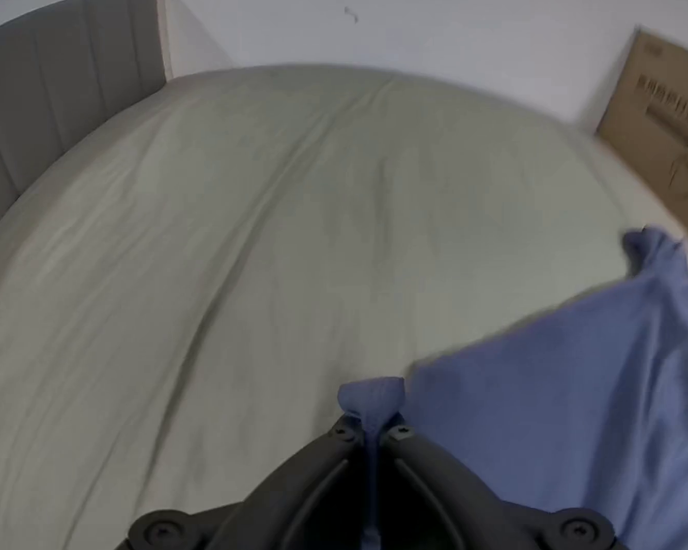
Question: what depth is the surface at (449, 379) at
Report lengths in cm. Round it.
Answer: 16 cm

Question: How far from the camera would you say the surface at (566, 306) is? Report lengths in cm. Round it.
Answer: 20 cm

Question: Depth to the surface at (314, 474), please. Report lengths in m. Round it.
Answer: 0.06 m

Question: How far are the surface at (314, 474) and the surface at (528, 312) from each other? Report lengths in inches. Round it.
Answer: 8 in

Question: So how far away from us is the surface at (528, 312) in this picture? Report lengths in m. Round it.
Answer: 0.20 m

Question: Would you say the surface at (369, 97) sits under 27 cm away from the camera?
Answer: No

